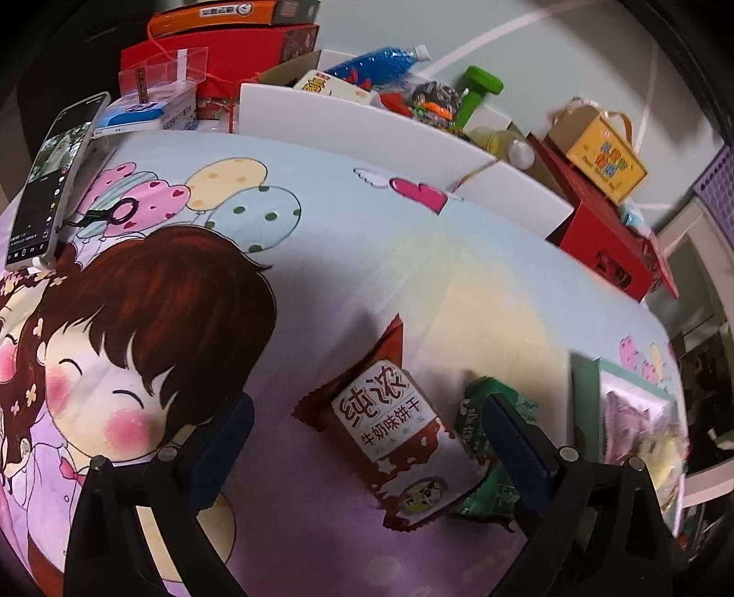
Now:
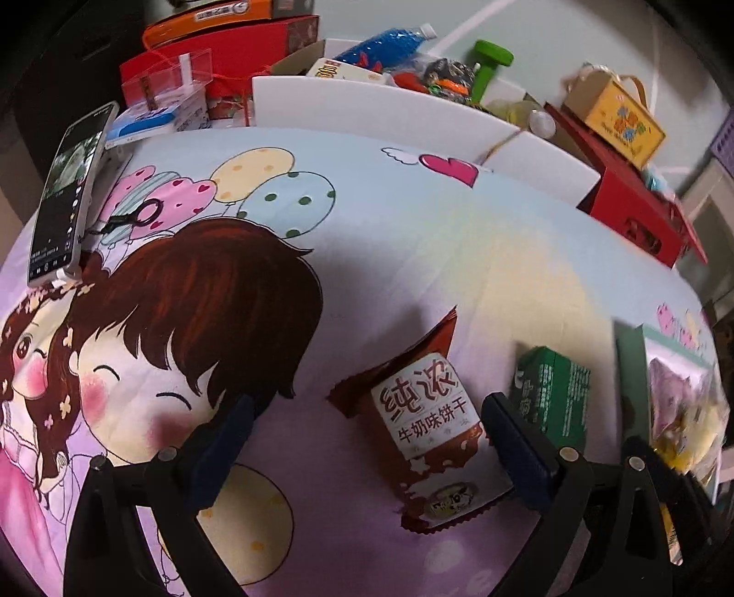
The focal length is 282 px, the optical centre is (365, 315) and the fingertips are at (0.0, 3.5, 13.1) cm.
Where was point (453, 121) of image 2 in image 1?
[430, 146]
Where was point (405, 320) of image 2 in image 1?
[354, 337]
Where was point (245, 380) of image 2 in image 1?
[197, 385]
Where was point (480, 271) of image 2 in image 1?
[435, 298]
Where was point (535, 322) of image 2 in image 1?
[487, 351]
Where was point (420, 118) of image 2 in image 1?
[397, 141]
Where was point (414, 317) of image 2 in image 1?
[363, 338]
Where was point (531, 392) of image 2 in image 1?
[474, 420]
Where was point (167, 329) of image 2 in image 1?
[130, 329]
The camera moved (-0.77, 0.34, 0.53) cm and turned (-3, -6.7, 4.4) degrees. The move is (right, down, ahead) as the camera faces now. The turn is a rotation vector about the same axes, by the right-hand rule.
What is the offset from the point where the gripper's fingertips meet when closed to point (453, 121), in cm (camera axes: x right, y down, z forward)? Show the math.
In image 1: (430, 146)
Lens distortion: too large to triangulate
Depth ≈ 21.6 cm
Right of the camera ≈ 8.6 cm
Down from the camera ≈ -18.9 cm
From the fingertips = (right, down, depth) - fingertips = (8.6, -18.9, 21.6) - (0.0, 3.5, 13.1) = (8.6, -22.4, 8.5) cm
Between the fingers? no
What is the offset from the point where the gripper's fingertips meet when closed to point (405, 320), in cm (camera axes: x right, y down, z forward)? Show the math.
In image 1: (354, 337)
Lens distortion: small
Corrected for the turn = (354, 337) rotated by (3, 6.7, -4.4) degrees = (388, 322)
Shift in x = 388 - 405 = -17 px
Pixels from centre = 388 - 365 = 23 px
Depth = (focal length * move right - pixels from centre * move ahead) / shift = (282 * (-0.77) - 23 * 0.53) / (-17) = (-217.14 - 12.19) / (-17) = -229.33 / (-17) = 13.5 cm
Right of the camera = (x - centre x) * depth / focal length = (405 - 365) * 13.5 / 282 = 1.9 cm
Down from the camera = (y - centre y) * depth / focal length = (320 - 315) * 13.5 / 282 = 0.2 cm
From the fingertips = (right, down, depth) - fingertips = (1.9, 0.2, 13.5) - (0.0, 3.5, 13.1) = (1.9, -3.3, 0.4) cm
Between the fingers? no
